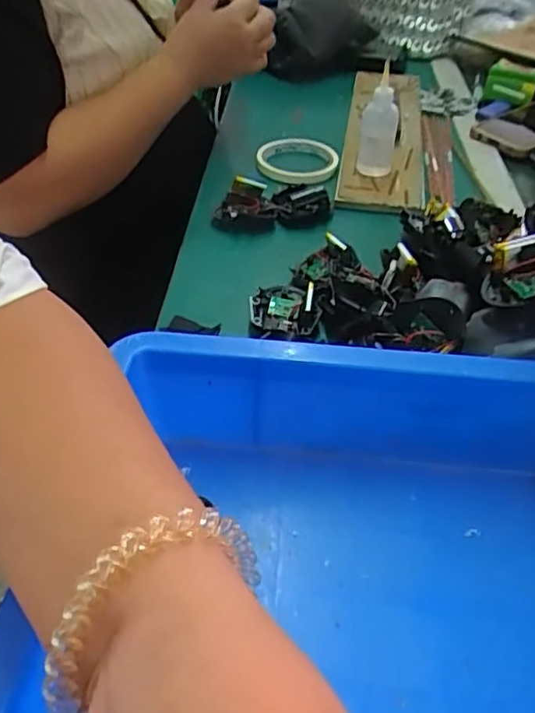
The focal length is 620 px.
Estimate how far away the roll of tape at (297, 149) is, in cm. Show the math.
Endpoints: (255, 161), (338, 161)
Actual size ≈ 9.2 cm
Size in pixels = 338 − 255 = 83 px
Distance = focal length × actual size / size in pixels = 620 × 9.2 / 83 = 68.7 cm
